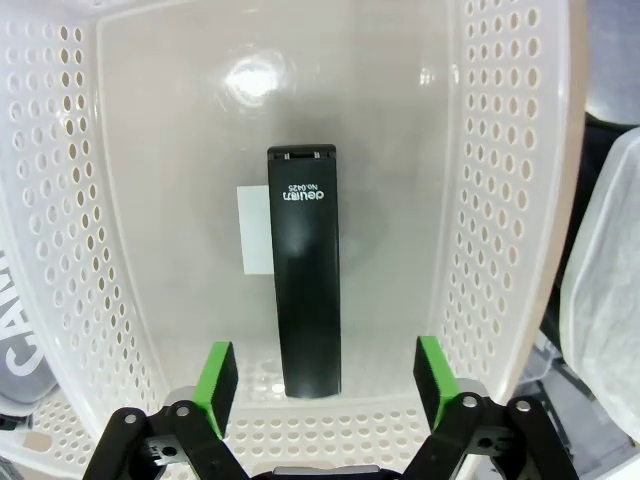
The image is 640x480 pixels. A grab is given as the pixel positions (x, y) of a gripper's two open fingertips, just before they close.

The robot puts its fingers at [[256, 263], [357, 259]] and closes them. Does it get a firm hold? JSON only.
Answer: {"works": true}

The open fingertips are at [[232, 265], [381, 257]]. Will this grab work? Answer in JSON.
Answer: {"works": true}

